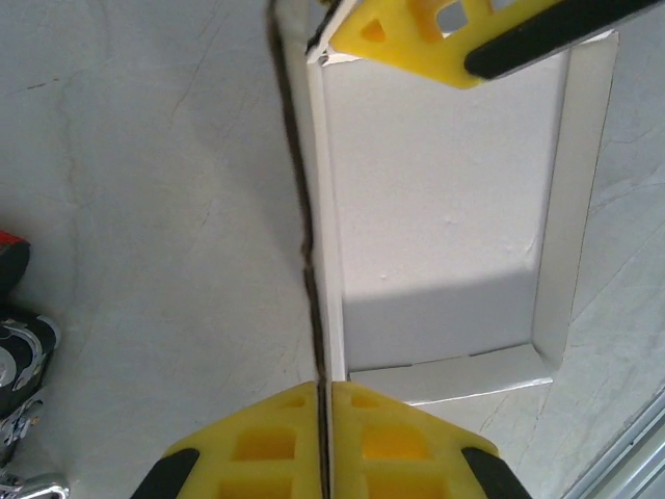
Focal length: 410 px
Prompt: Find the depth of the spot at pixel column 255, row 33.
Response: 22.7 centimetres

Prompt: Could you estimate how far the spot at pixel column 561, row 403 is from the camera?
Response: 29.2 centimetres

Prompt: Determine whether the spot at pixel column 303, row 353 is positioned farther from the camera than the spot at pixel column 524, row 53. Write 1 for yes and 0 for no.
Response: 1

